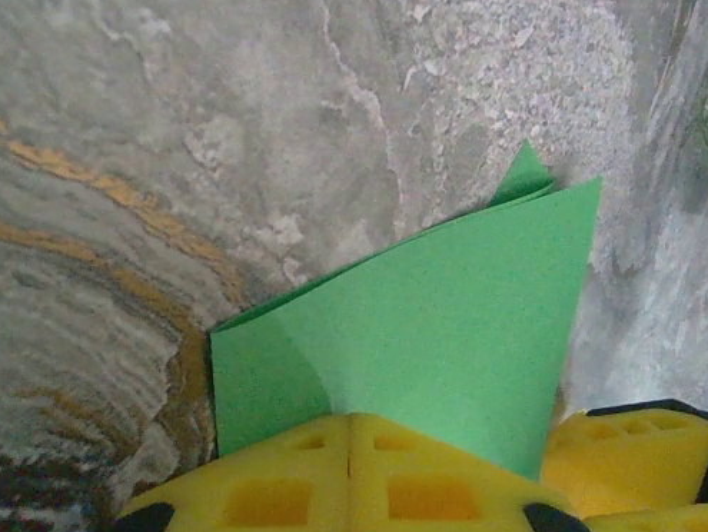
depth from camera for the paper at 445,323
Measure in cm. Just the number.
10.4

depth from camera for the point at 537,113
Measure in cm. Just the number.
10.9

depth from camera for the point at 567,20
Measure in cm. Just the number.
10.5

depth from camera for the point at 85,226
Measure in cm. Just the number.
5.1

